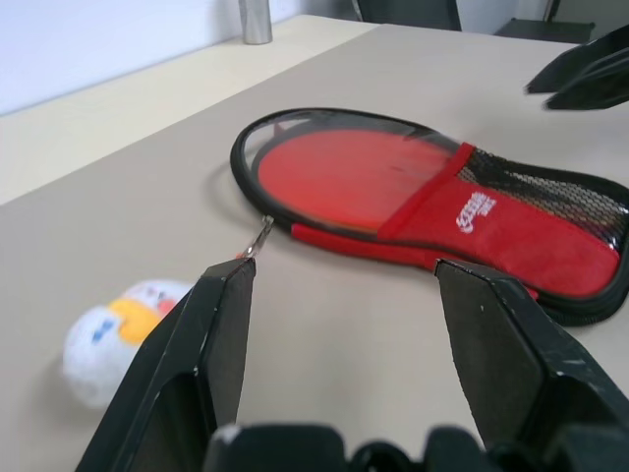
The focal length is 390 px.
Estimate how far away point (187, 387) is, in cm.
6.1
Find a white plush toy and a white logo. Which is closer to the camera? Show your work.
White plush toy: pixel (103, 341), depth ≈ 14.1 cm
White logo: pixel (479, 204), depth ≈ 23.6 cm
Compare the depths: 14.1 < 23.6
Closer: white plush toy
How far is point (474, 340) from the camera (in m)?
0.08
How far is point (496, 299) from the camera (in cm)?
7.3
